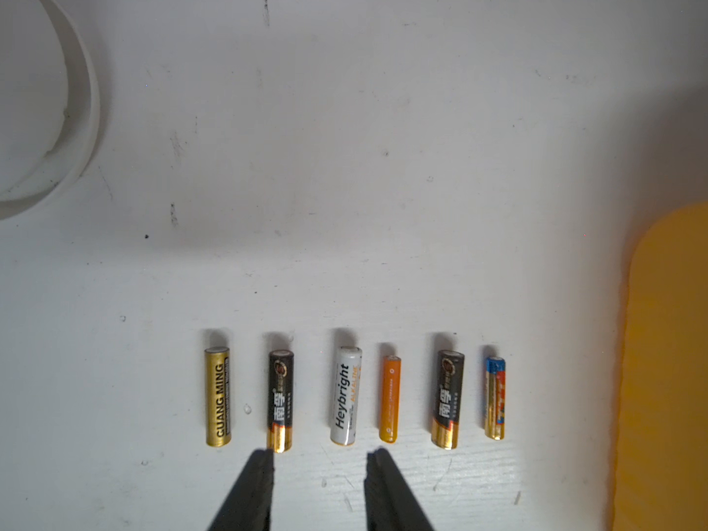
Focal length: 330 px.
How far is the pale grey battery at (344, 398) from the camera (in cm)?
17.0
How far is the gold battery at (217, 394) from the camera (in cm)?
16.7
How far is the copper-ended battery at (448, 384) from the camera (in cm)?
17.4
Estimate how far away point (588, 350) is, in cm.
19.6
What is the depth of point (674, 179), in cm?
19.6
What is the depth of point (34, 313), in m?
0.184
